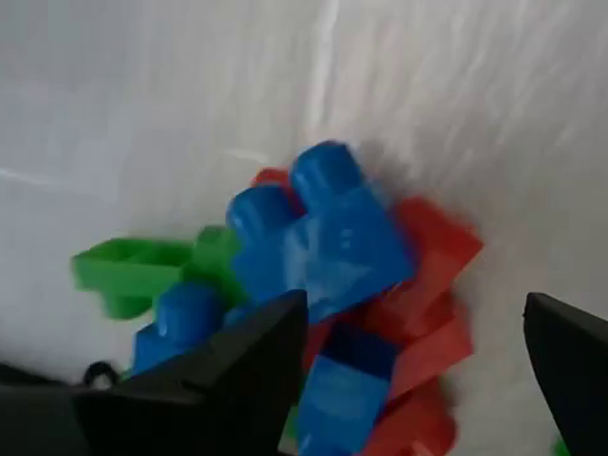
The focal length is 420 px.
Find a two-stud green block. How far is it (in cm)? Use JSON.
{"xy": [130, 267], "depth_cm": 20.9}
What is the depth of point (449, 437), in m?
0.21
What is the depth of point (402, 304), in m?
0.18
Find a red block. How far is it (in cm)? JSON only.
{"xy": [434, 352], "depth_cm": 19.0}
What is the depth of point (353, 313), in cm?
19.1
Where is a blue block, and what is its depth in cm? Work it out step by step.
Position in the image: (332, 253)
Endpoints: (244, 286), (378, 201)
Size in the image = sqrt((378 - 244)^2 + (286 - 201)^2) = 159 px
Real size ≈ 6.1 cm
Depth = focal length * real size / size in the image = 420 * 6.1 / 159 = 16.1 cm
